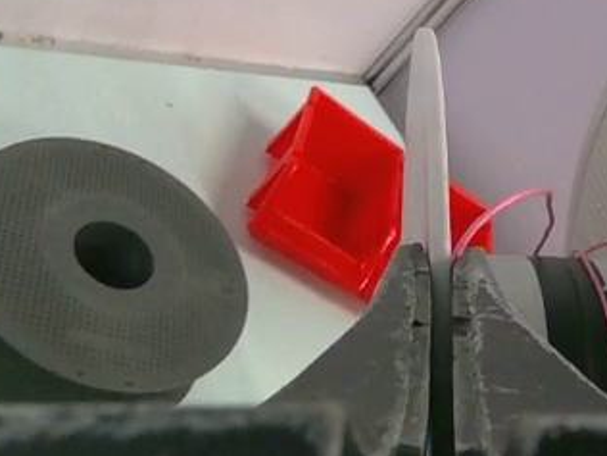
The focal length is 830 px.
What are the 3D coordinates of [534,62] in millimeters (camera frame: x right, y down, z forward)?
(286, -205, 984)

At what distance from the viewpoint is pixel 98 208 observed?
593 millimetres

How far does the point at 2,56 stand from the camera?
735mm

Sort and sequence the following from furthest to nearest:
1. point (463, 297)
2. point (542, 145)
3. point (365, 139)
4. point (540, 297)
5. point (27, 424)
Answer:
point (542, 145)
point (365, 139)
point (540, 297)
point (463, 297)
point (27, 424)

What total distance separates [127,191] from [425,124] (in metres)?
0.490

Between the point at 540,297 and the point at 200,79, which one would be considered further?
the point at 200,79

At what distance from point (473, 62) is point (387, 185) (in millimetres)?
307

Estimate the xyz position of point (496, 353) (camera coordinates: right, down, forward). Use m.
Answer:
(0.022, 0.014, 0.093)

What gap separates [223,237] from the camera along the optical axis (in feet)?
2.121

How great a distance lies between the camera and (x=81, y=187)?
1.958 feet

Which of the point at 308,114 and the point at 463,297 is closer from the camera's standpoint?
the point at 463,297

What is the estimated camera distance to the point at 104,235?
59.2 centimetres

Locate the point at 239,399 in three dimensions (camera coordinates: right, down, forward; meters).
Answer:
(-0.044, 0.126, 0.650)

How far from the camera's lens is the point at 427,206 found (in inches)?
5.45

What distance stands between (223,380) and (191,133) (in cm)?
26.6

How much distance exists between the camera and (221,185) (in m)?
0.792

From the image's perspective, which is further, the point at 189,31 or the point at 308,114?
the point at 189,31

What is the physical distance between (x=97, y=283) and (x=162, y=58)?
381 millimetres

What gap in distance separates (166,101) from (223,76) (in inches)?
4.10

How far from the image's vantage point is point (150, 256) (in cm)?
59.5

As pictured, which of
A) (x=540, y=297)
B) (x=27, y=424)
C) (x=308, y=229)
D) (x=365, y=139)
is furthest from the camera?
(x=365, y=139)

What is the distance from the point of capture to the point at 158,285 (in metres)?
0.582

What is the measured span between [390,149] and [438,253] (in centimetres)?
73.1
